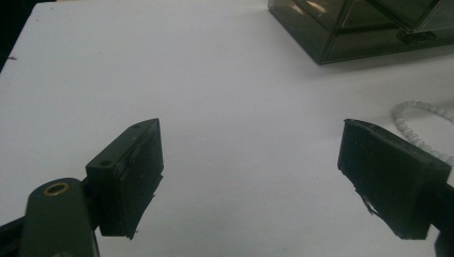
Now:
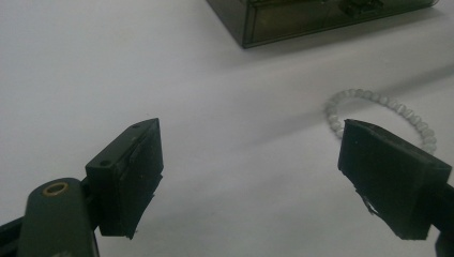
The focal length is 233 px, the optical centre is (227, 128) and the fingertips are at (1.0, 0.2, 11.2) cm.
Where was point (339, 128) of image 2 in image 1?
[405, 128]
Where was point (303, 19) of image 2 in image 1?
[368, 45]
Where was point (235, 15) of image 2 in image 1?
[313, 39]
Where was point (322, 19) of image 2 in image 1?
[383, 46]
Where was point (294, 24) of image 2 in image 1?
[361, 48]
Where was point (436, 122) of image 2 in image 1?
out of view
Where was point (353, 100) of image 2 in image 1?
[414, 109]
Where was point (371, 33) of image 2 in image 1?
[424, 59]
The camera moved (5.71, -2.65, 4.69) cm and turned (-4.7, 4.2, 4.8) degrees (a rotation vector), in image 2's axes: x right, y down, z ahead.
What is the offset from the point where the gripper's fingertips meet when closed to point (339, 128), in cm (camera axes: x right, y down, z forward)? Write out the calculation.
Same point in image 1: (405, 128)
Lens distortion: small
Corrected for the turn = (405, 128) rotated by (4.7, -4.2, -4.8) degrees = (379, 96)
Shift in x = 379 - 339 = 40 px
Pixels from centre = 379 - 227 = 152 px
Depth = (focal length * move right - pixels from centre * move ahead) / shift = (233 * 5.71 - 152 * 4.69) / 40 = (1330.43 - 712.88) / 40 = 617.55 / 40 = 15.4 cm
Right of the camera = (x - centre x) * depth / focal length = (339 - 227) * 15.4 / 233 = 7.4 cm
Down from the camera = (y - centre y) * depth / focal length = (128 - 128) * 15.4 / 233 = 0.0 cm
From the fingertips = (right, down, depth) - fingertips = (7.4, 0.0, 15.4) - (1.0, 0.2, 11.2) = (6.4, -0.2, 4.2) cm
Would the fingertips close on that exact spot? no
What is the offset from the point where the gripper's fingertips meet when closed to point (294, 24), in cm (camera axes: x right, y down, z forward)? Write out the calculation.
Same point in image 1: (361, 48)
Lens distortion: small
Corrected for the turn = (361, 48) rotated by (4.7, -4.2, -4.8) degrees = (335, 19)
Shift in x = 335 - 294 = 41 px
Pixels from centre = 335 - 227 = 108 px
Depth = (focal length * move right - pixels from centre * move ahead) / shift = (233 * 5.71 - 108 * 4.69) / 41 = (1330.43 - 506.52) / 41 = 823.91 / 41 = 20.1 cm
Right of the camera ≈ 5.9 cm
Down from the camera ≈ -9.1 cm
From the fingertips = (right, down, depth) - fingertips = (5.9, -9.1, 20.1) - (1.0, 0.2, 11.2) = (4.9, -9.3, 8.9) cm
Would the fingertips close on that exact spot? no
